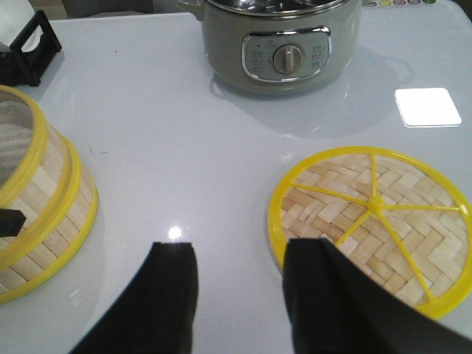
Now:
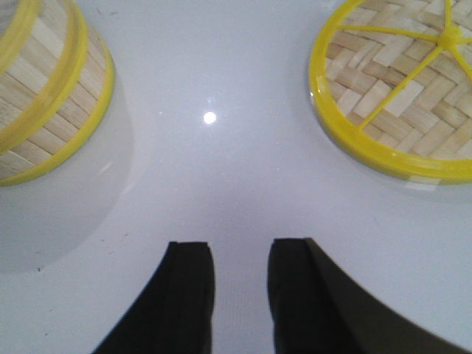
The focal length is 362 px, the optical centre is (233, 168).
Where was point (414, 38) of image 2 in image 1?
[349, 201]
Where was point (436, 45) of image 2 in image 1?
[366, 209]
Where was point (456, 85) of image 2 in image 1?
[383, 243]
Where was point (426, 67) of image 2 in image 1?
[359, 226]
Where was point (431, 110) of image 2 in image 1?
[366, 264]
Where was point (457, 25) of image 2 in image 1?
[381, 194]
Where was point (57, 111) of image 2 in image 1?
[42, 241]
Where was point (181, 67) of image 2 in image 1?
[158, 204]
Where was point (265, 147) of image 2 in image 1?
[228, 284]
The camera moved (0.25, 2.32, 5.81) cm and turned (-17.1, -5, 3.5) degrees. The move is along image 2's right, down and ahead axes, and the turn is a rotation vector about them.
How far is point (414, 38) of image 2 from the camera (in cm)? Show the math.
Same point in image 1: (349, 201)
Lens distortion: small
With the camera's turn undone = (349, 201) rotated by (17.1, 5, -3.5) degrees = (387, 82)
Parallax in y = 82 - 38 = 44 px
Pixels from centre = 82 - 168 = -86 px
Depth = (focal length * move down - pixels from centre * move ahead) / parallax = (362 * 2.32 - (-86) * 5.81) / 44 = (839.84 - (-499.66)) / 44 = 1339.5 / 44 = 30.4 cm
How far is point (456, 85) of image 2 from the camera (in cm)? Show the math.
Same point in image 1: (383, 243)
Lens distortion: small
With the camera's turn undone = (383, 243) rotated by (17.1, 5, -3.5) degrees = (420, 124)
Parallax in y = 124 - 85 = 39 px
Pixels from centre = 124 - 168 = -44 px
Depth = (focal length * move down - pixels from centre * move ahead) / parallax = (362 * 2.32 - (-44) * 5.81) / 39 = (839.84 - (-255.64)) / 39 = 1095.48 / 39 = 28.1 cm
